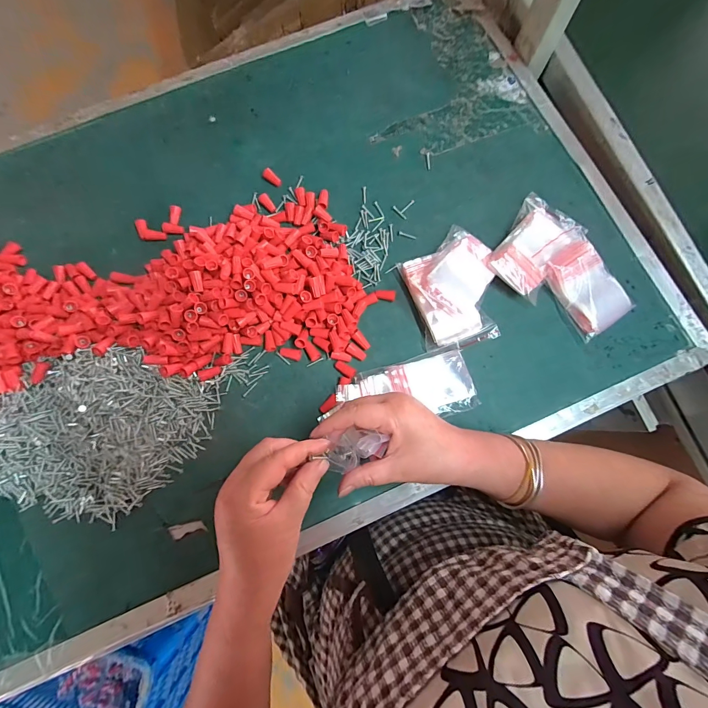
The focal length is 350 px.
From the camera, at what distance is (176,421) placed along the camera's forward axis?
357 millimetres

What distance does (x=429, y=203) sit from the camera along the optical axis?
0.410 metres

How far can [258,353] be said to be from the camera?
38.0cm

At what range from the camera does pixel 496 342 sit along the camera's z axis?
374 millimetres

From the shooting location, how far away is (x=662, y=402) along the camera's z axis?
0.476m

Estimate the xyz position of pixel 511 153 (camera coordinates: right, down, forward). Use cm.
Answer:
(19.2, -24.5, 42.2)

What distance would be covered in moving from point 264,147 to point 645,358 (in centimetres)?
50.3

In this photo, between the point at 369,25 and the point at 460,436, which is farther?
the point at 369,25

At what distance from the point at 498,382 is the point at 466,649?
0.782 feet

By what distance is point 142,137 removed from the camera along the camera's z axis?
1.464 ft

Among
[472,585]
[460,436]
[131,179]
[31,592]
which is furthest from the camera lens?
[131,179]

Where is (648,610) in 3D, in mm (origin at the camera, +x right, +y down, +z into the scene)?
(153, 133, 179)

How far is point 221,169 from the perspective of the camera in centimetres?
43.0

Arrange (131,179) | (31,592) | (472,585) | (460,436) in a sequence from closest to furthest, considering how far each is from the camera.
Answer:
(472,585) < (460,436) < (31,592) < (131,179)

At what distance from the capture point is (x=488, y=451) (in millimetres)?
299

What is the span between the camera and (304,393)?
1.235 feet

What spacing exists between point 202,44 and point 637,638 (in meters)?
1.342

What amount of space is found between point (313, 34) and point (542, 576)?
656 millimetres

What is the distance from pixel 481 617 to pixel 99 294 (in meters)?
0.468

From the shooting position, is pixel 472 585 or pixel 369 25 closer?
pixel 472 585

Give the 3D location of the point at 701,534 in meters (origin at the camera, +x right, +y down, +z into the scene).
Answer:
(0.247, 0.128, 0.246)

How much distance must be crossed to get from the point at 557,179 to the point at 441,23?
27.5 centimetres

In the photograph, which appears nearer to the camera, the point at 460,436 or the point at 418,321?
the point at 460,436
